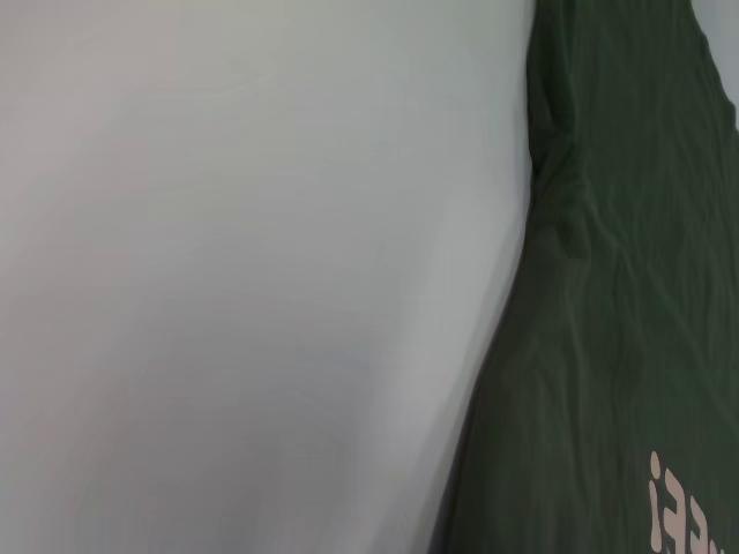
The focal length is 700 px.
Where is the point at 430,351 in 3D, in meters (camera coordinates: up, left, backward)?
(-0.021, -0.021, -0.213)

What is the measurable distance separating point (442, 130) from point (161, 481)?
157mm

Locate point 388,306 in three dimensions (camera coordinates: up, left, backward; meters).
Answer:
(-0.007, -0.008, -0.200)

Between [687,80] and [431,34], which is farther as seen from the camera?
[687,80]

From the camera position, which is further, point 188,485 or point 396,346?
point 396,346

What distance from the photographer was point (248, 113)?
0.169 meters

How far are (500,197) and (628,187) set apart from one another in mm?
159

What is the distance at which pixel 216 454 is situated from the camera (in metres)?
0.144

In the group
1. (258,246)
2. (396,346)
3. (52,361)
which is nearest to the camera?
(52,361)

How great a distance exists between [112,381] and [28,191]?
0.036 metres

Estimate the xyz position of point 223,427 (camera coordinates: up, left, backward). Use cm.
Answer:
(-3.0, 2.9, -14.7)

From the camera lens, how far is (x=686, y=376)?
41.6cm

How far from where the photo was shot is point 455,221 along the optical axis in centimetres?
24.0

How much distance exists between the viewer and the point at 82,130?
0.434 feet

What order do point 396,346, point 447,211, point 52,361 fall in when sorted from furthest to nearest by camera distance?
point 447,211 → point 396,346 → point 52,361

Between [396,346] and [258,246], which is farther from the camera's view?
[396,346]

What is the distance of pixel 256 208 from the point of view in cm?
16.6

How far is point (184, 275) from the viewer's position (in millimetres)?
145

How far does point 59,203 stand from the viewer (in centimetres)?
12.6

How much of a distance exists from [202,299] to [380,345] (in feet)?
0.203

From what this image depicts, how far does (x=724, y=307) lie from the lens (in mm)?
529

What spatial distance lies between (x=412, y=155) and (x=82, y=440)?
140mm

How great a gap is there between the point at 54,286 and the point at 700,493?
0.389m
